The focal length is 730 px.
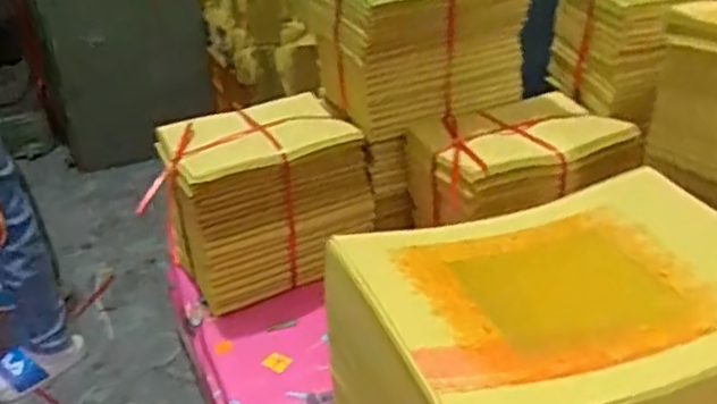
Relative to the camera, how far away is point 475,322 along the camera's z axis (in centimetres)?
37.3

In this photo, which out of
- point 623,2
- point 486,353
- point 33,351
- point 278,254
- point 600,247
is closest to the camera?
point 486,353

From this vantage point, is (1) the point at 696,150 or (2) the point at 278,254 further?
(2) the point at 278,254

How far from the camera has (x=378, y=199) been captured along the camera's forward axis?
26.67 inches

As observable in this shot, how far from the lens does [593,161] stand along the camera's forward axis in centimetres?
60.5

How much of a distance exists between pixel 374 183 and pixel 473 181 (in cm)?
12.5

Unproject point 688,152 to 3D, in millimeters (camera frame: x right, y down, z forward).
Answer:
(227, -34, 505)

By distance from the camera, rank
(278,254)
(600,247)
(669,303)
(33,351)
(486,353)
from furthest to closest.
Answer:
(33,351) > (278,254) > (600,247) > (669,303) > (486,353)

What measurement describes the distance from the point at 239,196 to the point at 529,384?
339 mm

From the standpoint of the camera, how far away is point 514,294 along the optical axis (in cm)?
39.2

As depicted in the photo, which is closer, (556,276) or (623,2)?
(556,276)

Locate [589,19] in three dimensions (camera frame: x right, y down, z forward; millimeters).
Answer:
(203, -160, 645)

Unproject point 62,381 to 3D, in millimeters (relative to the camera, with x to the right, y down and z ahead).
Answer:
(-660, 401, 1638)

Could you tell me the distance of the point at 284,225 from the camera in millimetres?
636

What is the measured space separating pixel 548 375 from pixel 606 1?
391mm

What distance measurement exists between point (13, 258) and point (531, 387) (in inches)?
54.42

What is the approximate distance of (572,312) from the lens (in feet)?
1.242

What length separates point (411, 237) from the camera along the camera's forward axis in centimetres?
43.2

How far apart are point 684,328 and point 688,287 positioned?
36 millimetres

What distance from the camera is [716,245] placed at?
0.416 metres

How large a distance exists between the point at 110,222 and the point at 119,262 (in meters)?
0.170

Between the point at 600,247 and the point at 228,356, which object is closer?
the point at 600,247

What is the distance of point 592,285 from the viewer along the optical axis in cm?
39.8
